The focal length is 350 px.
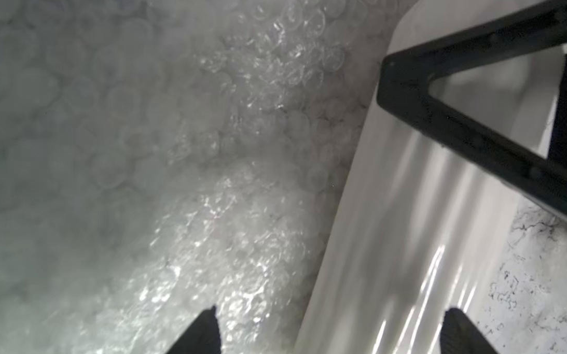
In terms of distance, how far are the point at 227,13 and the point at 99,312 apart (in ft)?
0.333

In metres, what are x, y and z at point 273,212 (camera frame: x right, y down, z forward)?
(-0.003, 0.012, 0.143)

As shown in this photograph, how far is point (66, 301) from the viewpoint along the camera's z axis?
122 mm

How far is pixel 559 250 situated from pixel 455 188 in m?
0.205

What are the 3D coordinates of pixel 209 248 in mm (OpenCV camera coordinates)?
(-26, 24, 136)

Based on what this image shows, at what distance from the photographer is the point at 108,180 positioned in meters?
0.117

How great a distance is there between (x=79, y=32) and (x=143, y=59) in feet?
0.058

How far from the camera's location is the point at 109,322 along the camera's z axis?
129 mm

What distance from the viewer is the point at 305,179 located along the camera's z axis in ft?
0.474

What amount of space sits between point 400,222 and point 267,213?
0.172 ft

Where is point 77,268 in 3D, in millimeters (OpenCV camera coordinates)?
(-63, 25, 121)

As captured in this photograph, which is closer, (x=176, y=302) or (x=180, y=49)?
(x=180, y=49)

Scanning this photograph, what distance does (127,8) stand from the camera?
105mm

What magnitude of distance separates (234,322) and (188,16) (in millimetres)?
109

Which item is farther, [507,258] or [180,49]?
[507,258]

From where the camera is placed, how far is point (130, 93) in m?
0.112

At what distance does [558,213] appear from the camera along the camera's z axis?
0.081 m

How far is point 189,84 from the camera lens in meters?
0.117

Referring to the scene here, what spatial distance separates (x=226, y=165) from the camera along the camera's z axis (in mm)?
130

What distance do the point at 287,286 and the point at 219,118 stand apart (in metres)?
0.073

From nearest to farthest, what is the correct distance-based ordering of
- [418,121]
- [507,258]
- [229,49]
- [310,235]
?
[418,121] < [229,49] < [310,235] < [507,258]

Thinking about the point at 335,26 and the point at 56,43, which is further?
the point at 335,26

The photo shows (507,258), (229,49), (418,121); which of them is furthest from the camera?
(507,258)
